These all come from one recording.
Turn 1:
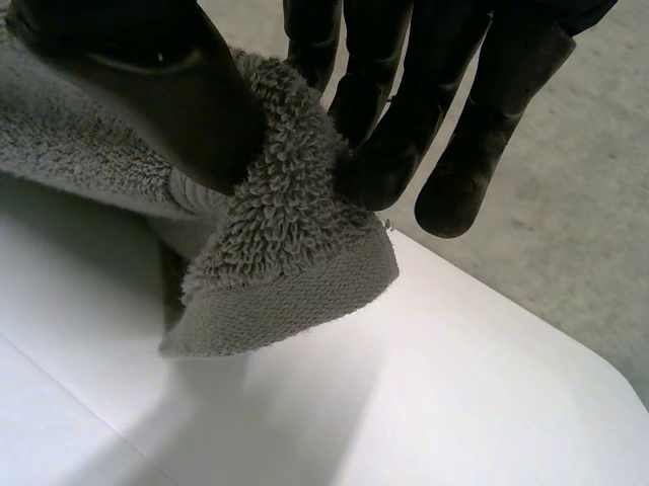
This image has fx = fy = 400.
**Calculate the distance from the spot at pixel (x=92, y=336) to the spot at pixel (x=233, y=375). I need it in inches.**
~3.1 in

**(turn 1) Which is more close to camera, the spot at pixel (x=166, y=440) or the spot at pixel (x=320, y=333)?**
The spot at pixel (x=166, y=440)

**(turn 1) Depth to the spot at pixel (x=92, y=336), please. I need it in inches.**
~8.1 in

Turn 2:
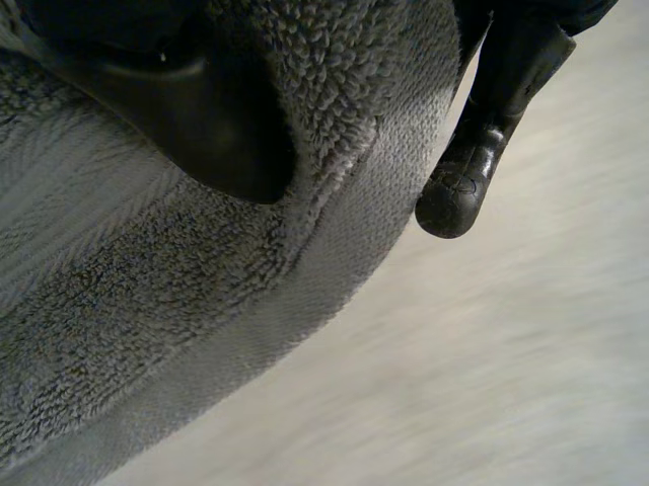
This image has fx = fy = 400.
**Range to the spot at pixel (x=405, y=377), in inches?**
~22.5 in

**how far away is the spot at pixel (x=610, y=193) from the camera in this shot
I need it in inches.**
~24.8 in

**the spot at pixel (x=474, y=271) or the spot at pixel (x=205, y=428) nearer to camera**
The spot at pixel (x=205, y=428)

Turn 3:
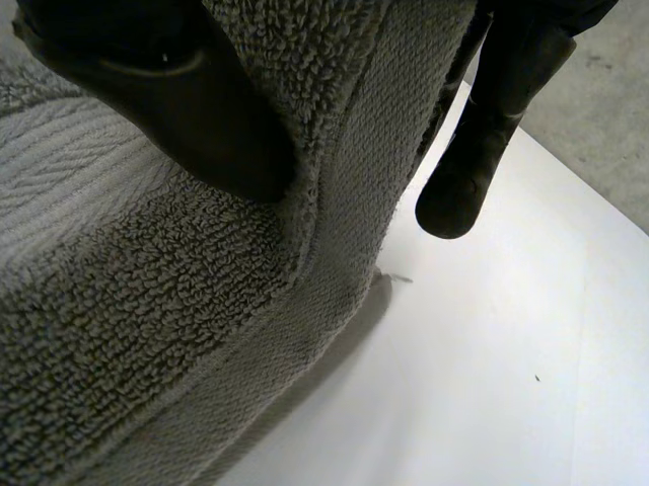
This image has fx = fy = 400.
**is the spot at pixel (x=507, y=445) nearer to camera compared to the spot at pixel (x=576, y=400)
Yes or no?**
Yes

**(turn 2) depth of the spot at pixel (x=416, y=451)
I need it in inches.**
~21.6 in

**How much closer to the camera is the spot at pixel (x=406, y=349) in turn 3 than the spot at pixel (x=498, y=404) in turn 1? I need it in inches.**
5.8 in

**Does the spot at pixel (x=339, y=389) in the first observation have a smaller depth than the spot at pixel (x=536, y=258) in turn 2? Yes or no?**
Yes

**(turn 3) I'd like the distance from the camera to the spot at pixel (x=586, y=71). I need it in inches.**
~18.6 in

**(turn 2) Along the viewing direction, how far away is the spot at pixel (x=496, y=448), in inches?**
~22.5 in

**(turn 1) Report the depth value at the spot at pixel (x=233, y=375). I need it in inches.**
~9.1 in

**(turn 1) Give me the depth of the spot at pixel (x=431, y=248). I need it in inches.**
~25.6 in

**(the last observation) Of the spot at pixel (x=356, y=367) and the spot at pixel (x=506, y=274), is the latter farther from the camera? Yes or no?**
Yes

